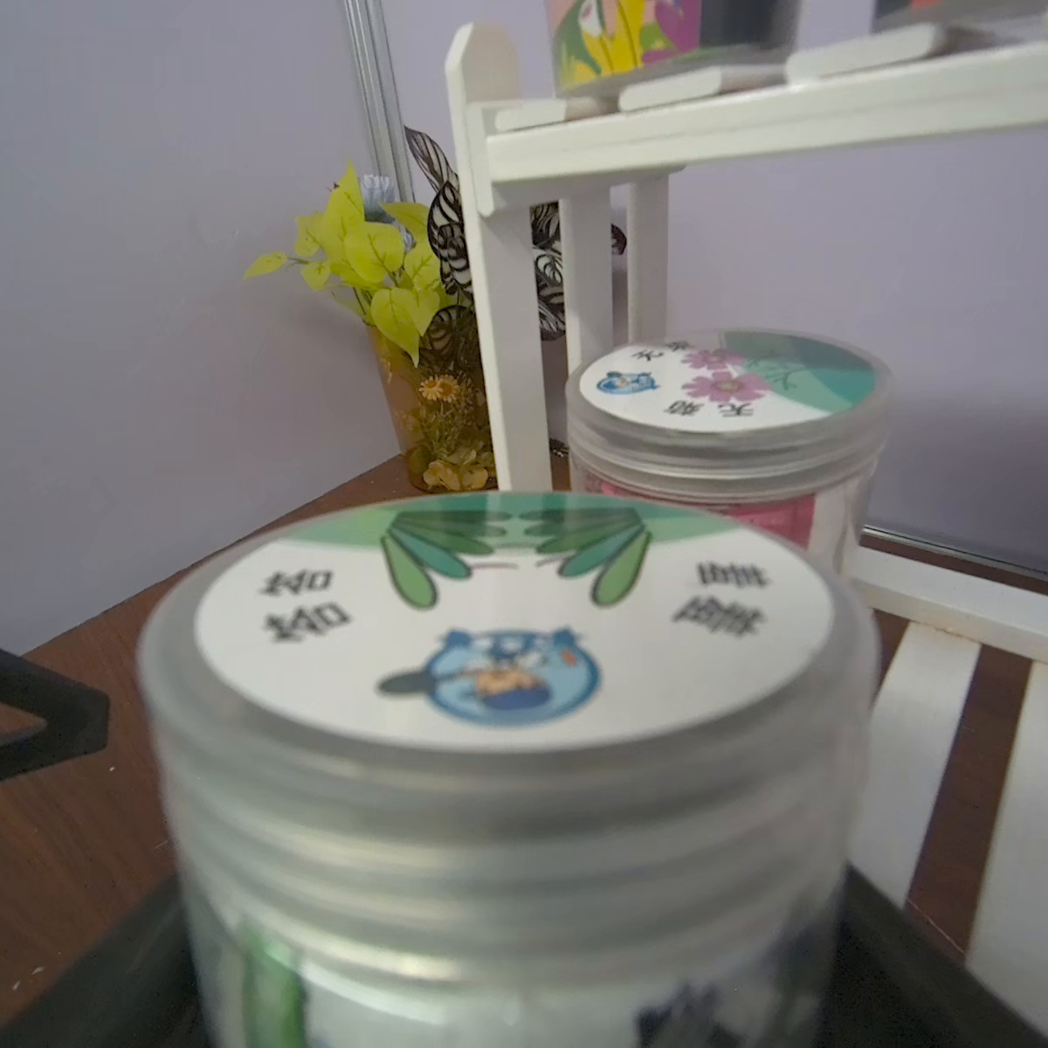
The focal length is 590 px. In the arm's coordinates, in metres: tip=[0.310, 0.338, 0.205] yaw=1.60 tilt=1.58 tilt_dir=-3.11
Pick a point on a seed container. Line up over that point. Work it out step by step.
Seed container: pixel (513, 624)
Spot straight below the gripper: (522, 867)
Gap right in the picture: about 0.005 m
Gap up in the picture: about -0.008 m (as if seen from straight overhead; perspective puts the point's pixel above the landing spot)
Picture right, in the arm's axes = (cos(yaw), sin(yaw)) = (cos(1.60), sin(1.60)) = (-0.029, 1.000)
Picture up, in the arm's axes = (-sin(yaw), cos(yaw)) = (-1.000, -0.029)
Move = gap right * picture right + gap up * picture up = 0.005 * (-0.029, 1.000) + (-0.008) * (-1.000, -0.029) = (0.008, 0.005) m
New position = tip + move = (0.310, 0.338) + (0.008, 0.005) = (0.318, 0.343) m
Length of the move = sqrt(0.008^2 + 0.005^2) = 0.009 m
Lined up before the move (within 0.02 m)? 0.009 < 0.02, so yes
